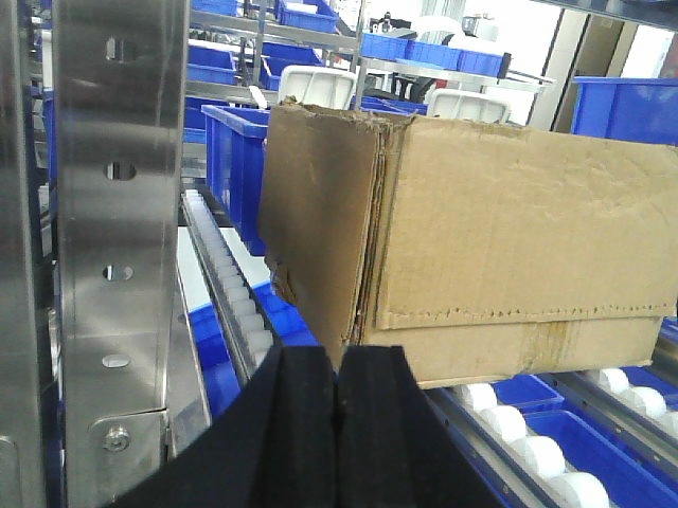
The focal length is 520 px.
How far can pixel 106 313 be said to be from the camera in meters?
0.268

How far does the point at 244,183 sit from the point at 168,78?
471mm

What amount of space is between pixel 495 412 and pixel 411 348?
0.079 metres

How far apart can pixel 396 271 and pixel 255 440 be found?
278 millimetres

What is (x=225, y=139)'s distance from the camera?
0.807 meters

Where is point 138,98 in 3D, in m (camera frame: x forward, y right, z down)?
(0.228, -0.081, -0.057)

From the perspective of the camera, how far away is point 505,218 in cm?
37.2

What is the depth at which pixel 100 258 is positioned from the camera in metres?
0.261

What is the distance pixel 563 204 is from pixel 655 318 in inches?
6.81

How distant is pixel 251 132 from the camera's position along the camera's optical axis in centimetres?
68.4

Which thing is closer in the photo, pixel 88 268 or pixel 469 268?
pixel 88 268

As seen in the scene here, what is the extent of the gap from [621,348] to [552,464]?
17.5 cm

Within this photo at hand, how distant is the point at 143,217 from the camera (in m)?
0.257

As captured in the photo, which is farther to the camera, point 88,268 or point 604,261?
point 604,261

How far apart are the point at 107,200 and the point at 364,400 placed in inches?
7.65

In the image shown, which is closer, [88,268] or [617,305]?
[88,268]

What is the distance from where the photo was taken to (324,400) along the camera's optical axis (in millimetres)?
95

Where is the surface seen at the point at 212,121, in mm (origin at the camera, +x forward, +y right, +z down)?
(894, -194, -187)

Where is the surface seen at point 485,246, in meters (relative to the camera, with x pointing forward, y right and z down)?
(0.372, 0.112, 0.011)

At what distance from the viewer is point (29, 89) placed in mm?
198

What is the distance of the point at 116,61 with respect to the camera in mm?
215
